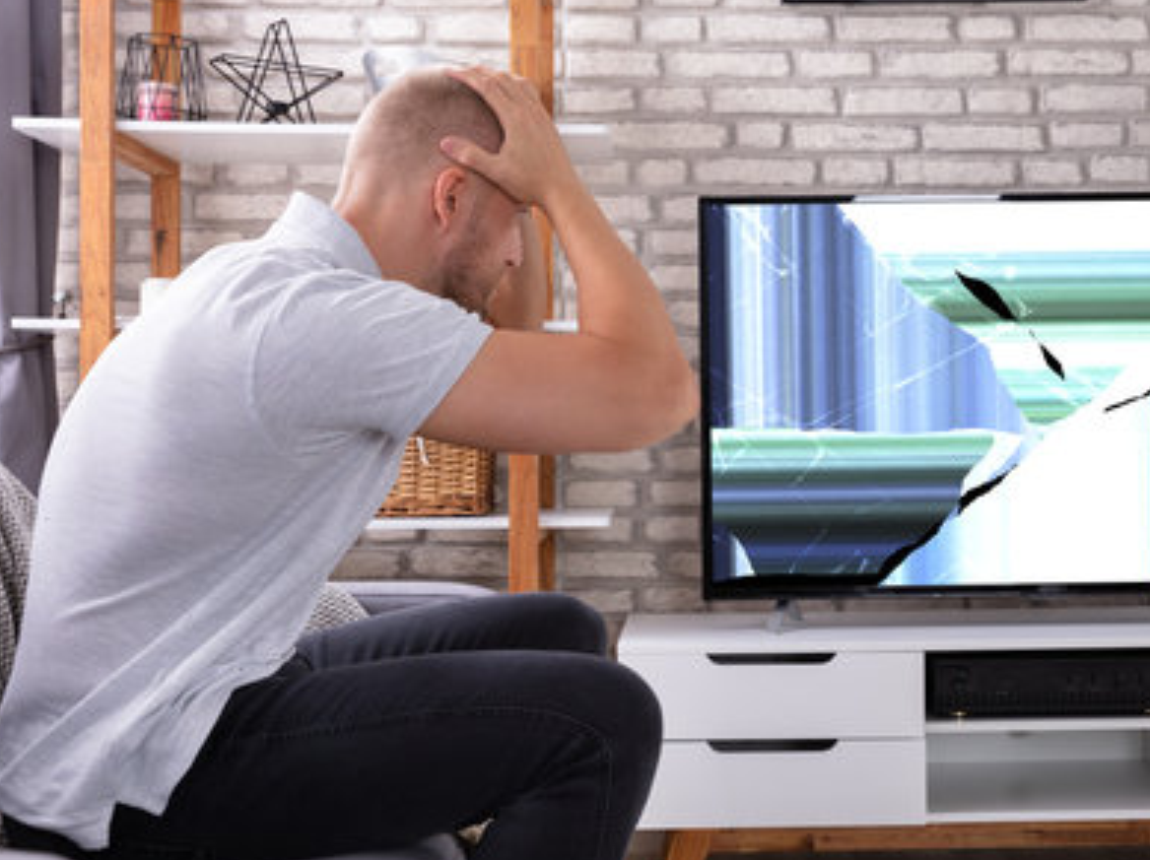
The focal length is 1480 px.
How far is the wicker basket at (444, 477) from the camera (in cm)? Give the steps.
Opposite edges: (380, 507), (494, 507)
True span ≈ 21.4 cm
Apparent span = 494 - 380 = 114 px
Depth = focal length · true span / apparent span = 1480 · 21.4 / 114 = 277.8 cm
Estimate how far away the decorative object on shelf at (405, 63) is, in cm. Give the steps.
Opposite edges: (367, 93), (451, 58)
True span ≈ 16.8 cm
Apparent span = √((451 - 367)² + (93 - 58)²) = 91 px
Depth = focal length · true span / apparent span = 1480 · 16.8 / 91 = 273.2 cm
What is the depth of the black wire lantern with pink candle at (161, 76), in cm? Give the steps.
Opposite edges: (117, 76), (203, 76)
True span ≈ 17.6 cm
Apparent span = 203 - 117 = 86 px
Depth = focal length · true span / apparent span = 1480 · 17.6 / 86 = 302.9 cm
